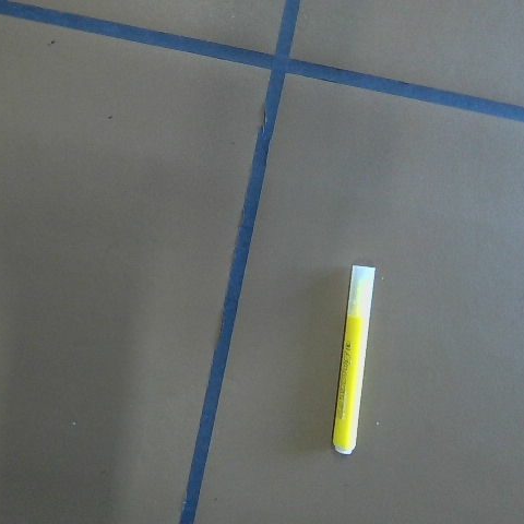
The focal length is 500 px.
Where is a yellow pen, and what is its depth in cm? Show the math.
Position in the image: (352, 360)
Endpoints: (342, 453), (363, 267)
Apparent size = sqrt((363 - 342)**2 + (453 - 267)**2) = 187 px
Actual size ~ 13.3 cm
Distance = focal length * actual size / apparent size = 500 * 13.3 / 187 = 35.6 cm
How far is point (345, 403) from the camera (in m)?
0.358
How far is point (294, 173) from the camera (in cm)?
35.7
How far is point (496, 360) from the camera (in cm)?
36.4
